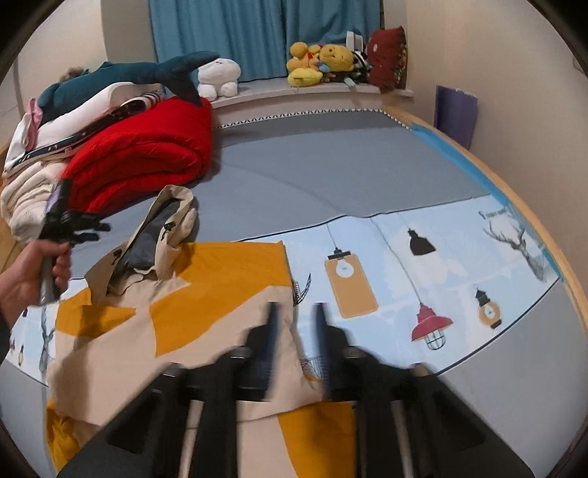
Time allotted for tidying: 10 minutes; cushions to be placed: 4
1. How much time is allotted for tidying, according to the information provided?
The time allotted for tidying is 10 minutes.
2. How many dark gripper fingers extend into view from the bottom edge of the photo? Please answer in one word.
Two
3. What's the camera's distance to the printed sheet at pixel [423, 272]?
33.9 centimeters
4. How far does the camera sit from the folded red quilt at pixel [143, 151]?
44.8 centimeters
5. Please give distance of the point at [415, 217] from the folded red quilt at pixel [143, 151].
66.9 centimeters
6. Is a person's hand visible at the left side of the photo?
Yes, a person's hand is visible at the left side of the photo.
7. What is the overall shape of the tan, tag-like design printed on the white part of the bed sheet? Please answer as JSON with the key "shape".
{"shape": "rectangle"}
